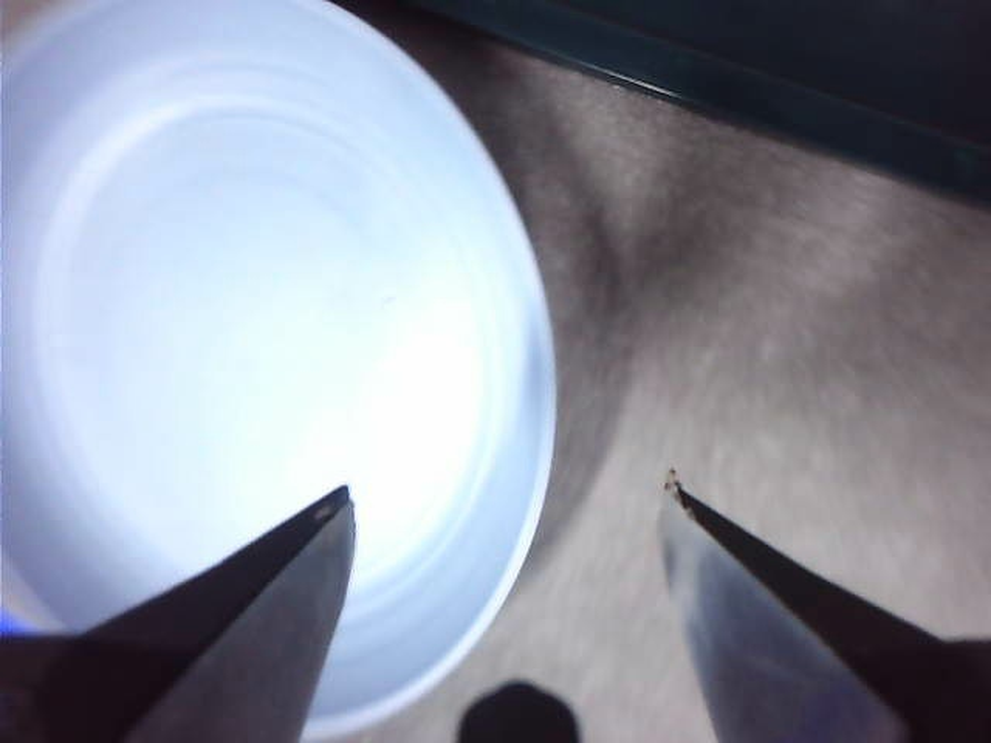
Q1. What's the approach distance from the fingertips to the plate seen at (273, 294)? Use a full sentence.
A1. The remaining forward travel before the fingers are even with the plate seen at (273, 294) is 3.6 inches.

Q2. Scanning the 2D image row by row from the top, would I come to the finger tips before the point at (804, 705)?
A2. Yes.

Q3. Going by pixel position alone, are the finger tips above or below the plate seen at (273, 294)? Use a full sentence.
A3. The finger tips appear below the plate seen at (273, 294) in the shot.

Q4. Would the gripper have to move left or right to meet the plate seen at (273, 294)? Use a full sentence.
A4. To center on the plate seen at (273, 294), the arm must translate left.

